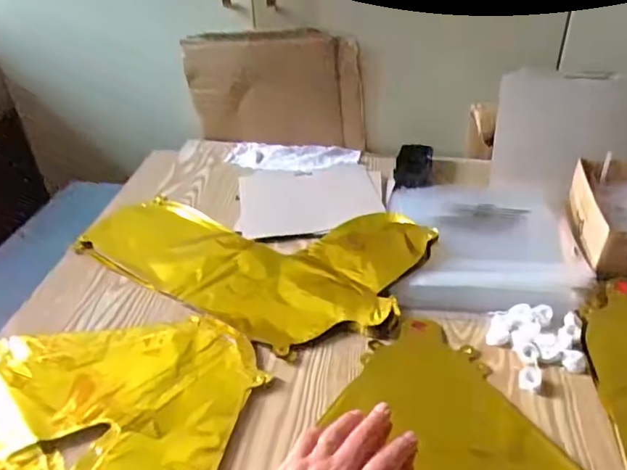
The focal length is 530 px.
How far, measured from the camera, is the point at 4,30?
1007 millimetres

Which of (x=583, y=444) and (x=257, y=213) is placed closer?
(x=583, y=444)

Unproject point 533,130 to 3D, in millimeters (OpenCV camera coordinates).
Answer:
(339, -161, 802)

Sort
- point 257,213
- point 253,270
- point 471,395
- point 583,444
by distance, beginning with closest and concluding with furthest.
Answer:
point 583,444
point 471,395
point 253,270
point 257,213

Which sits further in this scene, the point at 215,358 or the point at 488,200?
the point at 488,200

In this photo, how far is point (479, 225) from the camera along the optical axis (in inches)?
29.04

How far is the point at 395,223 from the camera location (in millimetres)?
674

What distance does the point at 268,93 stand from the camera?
37.18 inches

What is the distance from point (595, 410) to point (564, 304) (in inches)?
5.40

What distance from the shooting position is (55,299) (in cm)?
62.1

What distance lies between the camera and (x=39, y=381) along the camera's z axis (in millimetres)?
516

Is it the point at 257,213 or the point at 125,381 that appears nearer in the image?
the point at 125,381

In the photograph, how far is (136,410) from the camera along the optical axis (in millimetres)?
479

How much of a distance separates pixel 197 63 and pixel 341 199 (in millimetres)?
364

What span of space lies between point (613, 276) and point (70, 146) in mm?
1074

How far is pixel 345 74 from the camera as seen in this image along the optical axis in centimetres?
88.2

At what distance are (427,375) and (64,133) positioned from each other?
969 millimetres

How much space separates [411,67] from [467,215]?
31.4 centimetres

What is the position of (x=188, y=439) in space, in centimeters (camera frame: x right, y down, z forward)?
(-10.5, 17.3, 45.9)

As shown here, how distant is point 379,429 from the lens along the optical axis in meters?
0.439

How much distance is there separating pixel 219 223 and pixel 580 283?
45.7cm

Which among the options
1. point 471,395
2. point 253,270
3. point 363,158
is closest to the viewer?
point 471,395

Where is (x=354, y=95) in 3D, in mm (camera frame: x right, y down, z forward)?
(69, -234, 890)
